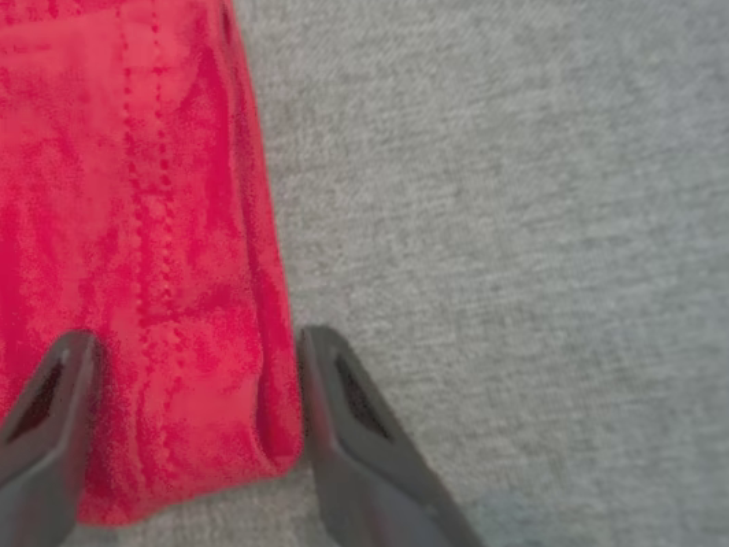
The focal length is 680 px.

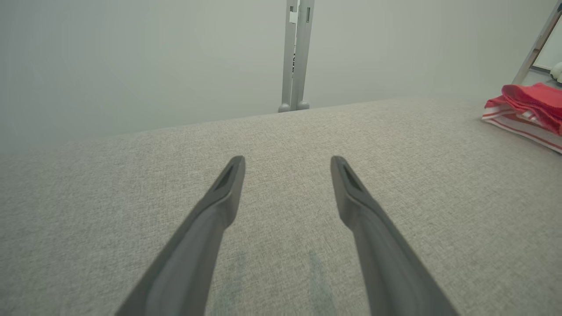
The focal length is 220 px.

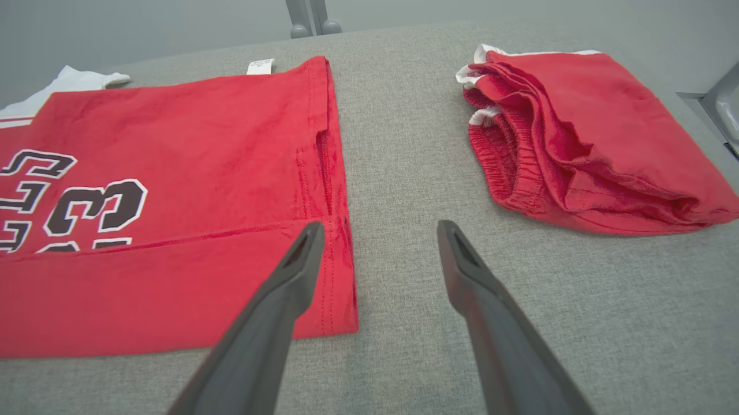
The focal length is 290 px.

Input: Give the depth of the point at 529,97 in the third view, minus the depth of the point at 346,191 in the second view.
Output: 96mm.
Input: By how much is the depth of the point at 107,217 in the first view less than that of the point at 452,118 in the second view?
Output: 248mm.
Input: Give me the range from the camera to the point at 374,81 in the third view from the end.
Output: 108mm.
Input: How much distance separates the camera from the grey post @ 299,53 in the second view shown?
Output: 608mm.
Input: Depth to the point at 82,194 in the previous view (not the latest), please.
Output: 172mm.
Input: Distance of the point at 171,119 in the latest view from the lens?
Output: 248mm.
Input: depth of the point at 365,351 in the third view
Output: 160mm.
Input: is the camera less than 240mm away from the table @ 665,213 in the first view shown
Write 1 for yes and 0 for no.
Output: 1
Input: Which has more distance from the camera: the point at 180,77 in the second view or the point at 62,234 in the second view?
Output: The point at 180,77 in the second view.
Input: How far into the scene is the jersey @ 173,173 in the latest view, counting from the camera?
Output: 215mm.
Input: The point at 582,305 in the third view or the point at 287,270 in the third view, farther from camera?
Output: The point at 582,305 in the third view.
